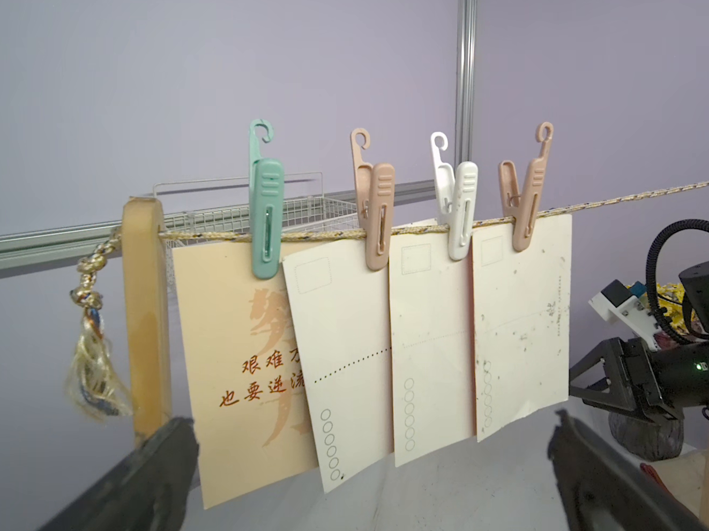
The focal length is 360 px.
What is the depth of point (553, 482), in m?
0.559
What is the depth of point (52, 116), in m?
0.400
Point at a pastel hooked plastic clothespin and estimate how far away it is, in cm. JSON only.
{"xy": [453, 183], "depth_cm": 23.1}
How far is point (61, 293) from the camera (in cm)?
42.8
